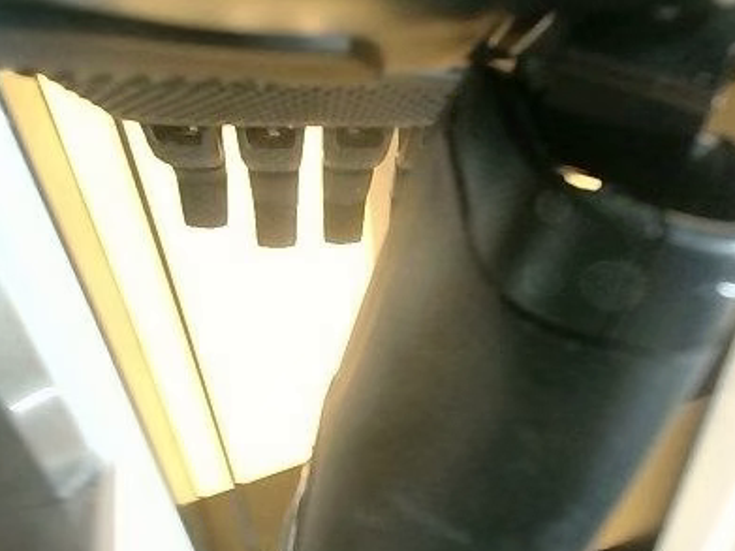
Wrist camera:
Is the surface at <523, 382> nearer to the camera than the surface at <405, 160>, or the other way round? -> surface at <523, 382>
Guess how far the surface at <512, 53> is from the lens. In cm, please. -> 5.6
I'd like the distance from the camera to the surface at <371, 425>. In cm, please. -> 6.4
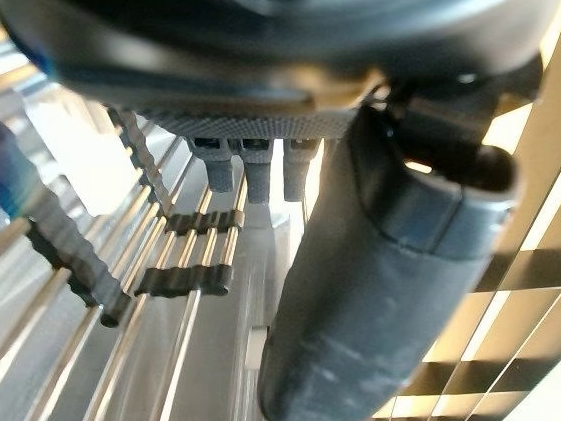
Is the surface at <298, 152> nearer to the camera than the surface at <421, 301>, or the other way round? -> surface at <421, 301>
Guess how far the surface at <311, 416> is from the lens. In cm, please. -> 7.0
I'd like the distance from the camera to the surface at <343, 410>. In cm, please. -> 6.7
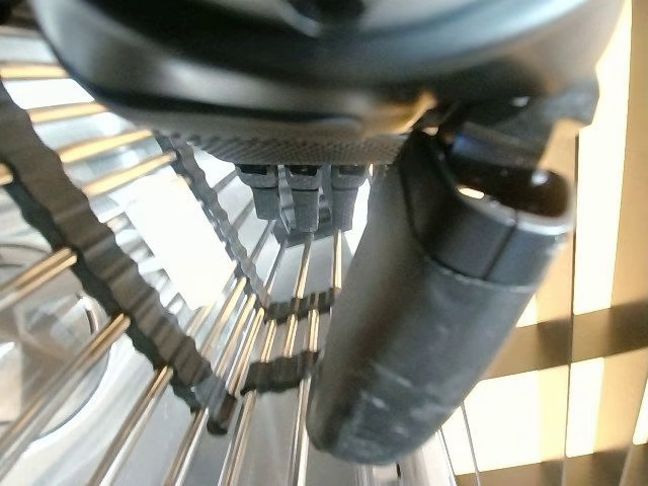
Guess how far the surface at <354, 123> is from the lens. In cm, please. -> 5.3
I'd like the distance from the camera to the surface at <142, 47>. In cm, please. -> 4.1
